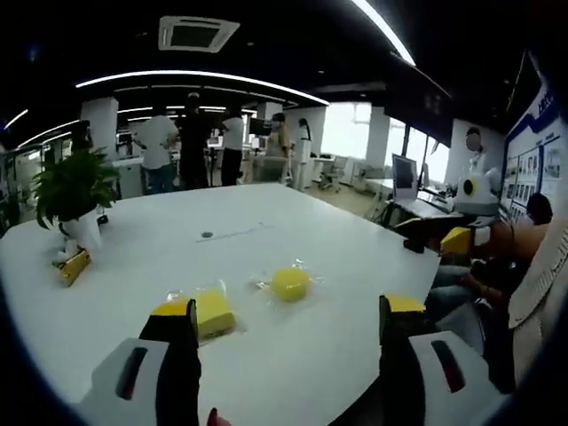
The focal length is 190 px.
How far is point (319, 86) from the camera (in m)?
4.277
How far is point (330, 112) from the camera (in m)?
5.395
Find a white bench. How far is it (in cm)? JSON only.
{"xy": [293, 373], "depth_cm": 21.7}
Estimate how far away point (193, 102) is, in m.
2.219
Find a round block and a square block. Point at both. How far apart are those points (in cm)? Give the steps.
Round block: pixel (290, 283), depth ≈ 38.4 cm
Square block: pixel (211, 311), depth ≈ 27.3 cm
Gap across the image ≈ 13.8 cm
Depth gap = 38.4 − 27.3 = 11.1 cm
Distance = √(gap across the image² + depth gap²) = √(13.8² + 11.1²) = 17.7 cm
